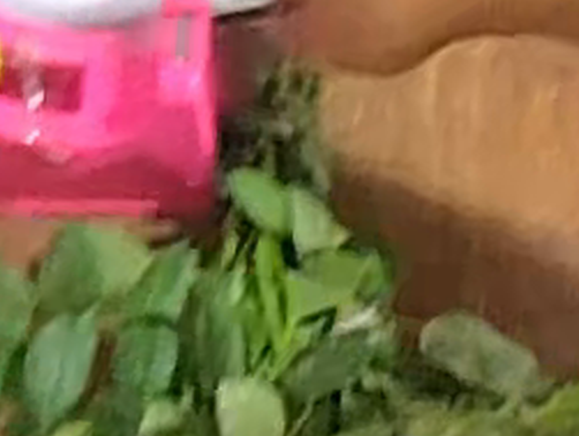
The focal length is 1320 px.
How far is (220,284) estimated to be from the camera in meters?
0.551

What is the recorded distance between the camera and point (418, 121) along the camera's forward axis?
633 millimetres

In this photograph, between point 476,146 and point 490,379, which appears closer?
point 490,379

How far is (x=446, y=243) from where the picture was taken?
1.989 feet

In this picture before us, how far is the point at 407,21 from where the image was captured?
0.494 metres

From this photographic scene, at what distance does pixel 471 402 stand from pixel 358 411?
0.158ft

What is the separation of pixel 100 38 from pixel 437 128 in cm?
16.5

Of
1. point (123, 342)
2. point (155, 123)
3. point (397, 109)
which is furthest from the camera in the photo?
point (397, 109)

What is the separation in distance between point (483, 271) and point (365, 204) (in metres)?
0.062

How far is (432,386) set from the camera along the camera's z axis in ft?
1.692

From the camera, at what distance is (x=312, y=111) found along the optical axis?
621 millimetres

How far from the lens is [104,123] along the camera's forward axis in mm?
576

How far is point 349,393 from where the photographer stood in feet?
1.631

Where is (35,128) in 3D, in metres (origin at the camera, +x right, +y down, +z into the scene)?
(-0.108, -0.038, 0.570)

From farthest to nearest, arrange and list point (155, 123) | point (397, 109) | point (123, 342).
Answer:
point (397, 109) → point (155, 123) → point (123, 342)

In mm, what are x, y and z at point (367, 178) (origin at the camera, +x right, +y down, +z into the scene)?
(37, -18, 614)

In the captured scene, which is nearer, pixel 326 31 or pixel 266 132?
pixel 326 31

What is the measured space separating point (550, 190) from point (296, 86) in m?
0.130

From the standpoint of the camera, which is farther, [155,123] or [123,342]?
[155,123]

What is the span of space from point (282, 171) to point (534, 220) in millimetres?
123

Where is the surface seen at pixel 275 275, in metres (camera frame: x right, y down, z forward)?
(-0.006, 0.024, 0.551)

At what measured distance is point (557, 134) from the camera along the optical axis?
63.6 cm
